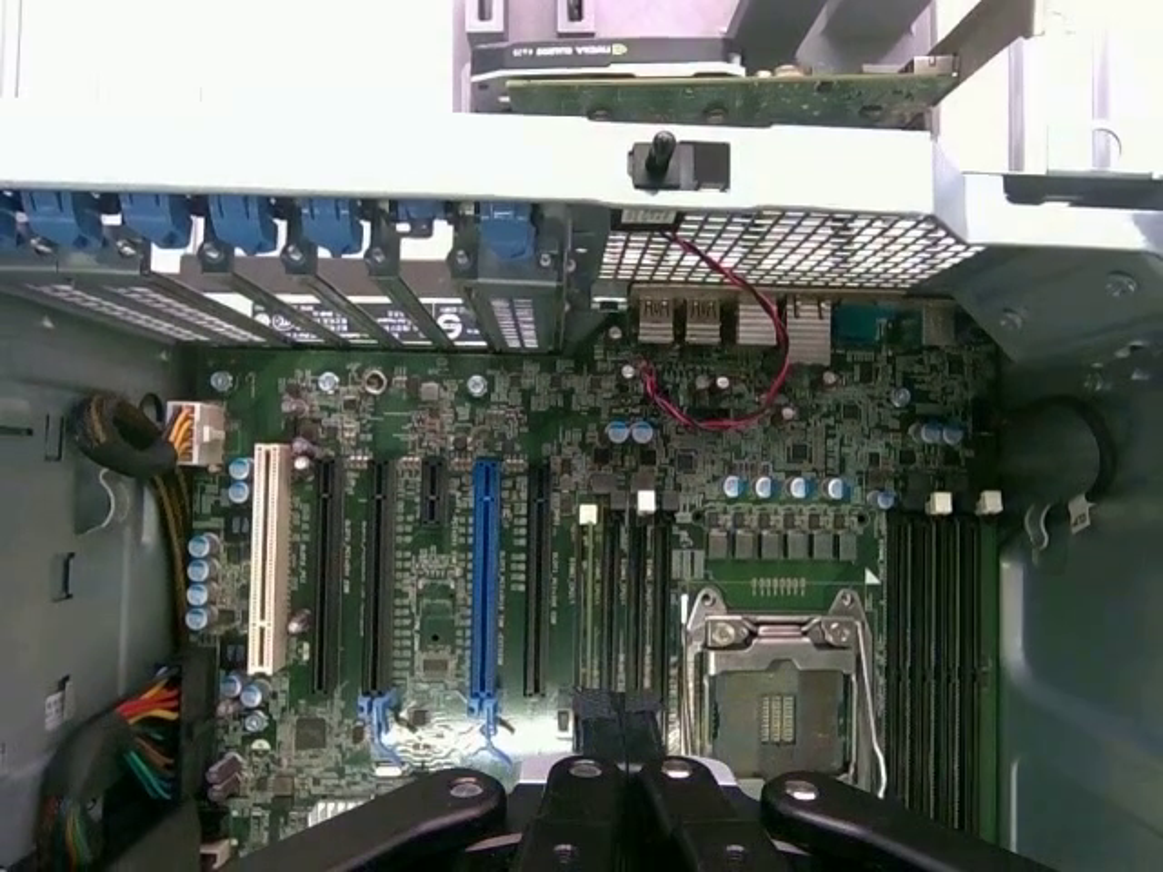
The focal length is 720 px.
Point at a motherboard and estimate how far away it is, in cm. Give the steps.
Location: (449, 545)
Opposite edges: (192, 591), (995, 563)
Apparent size = sqrt((995 - 192)^2 + (591 - 563)^2) = 803 px
Real size: about 31.8 cm
Depth = focal length * real size / apparent size = 720 * 31.8 / 803 = 28.5 cm
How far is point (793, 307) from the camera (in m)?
0.262
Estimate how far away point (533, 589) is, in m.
0.282
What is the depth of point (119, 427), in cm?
22.4
